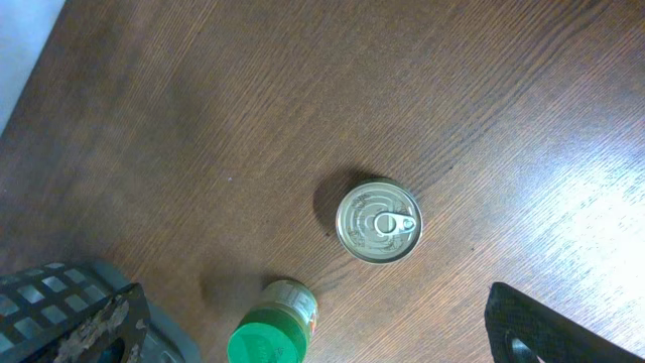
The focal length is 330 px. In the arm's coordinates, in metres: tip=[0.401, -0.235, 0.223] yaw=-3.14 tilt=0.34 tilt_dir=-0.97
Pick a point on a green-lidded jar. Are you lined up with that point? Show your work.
Green-lidded jar: at (272, 336)
Where the gripper would land: (364, 186)
Gap right in the picture ≈ -0.069 m
Gap up in the picture ≈ -0.123 m
Picture right, in the arm's axes = (cos(yaw), sin(yaw)) = (cos(-3.14), sin(-3.14)) = (-1.000, -0.002)
Picture up, in the arm's axes = (-sin(yaw), cos(yaw)) = (0.002, -1.000)
Move = gap right × picture right + gap up × picture up = -0.069 × (-1.000, -0.002) + (-0.123) × (0.002, -1.000) = (0.069, 0.123) m
Goal = tip + move = (0.401, -0.235) + (0.069, 0.123) = (0.470, -0.112) m
Length of the move = √(0.069² + 0.123²) = 0.141 m
Lined up (within 0.02 m)? 0.141 ≥ 0.02, so no
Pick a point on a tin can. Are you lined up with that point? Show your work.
Tin can: at (379, 223)
Where the gripper would land: (364, 186)
Gap right in the picture ≈ 0.015 m
Gap up in the picture ≈ -0.033 m
Picture right, in the arm's axes = (cos(yaw), sin(yaw)) = (cos(-3.14), sin(-3.14)) = (-1.000, -0.002)
Picture up, in the arm's axes = (-sin(yaw), cos(yaw)) = (0.002, -1.000)
Move = gap right × picture right + gap up × picture up = 0.015 × (-1.000, -0.002) + (-0.033) × (0.002, -1.000) = (-0.015, 0.033) m
Goal = tip + move = (0.401, -0.235) + (-0.015, 0.033) = (0.386, -0.202) m
Length of the move = √((-0.015)² + 0.033²) = 0.036 m
Lined up (within 0.02 m)? 0.036 ≥ 0.02, so no
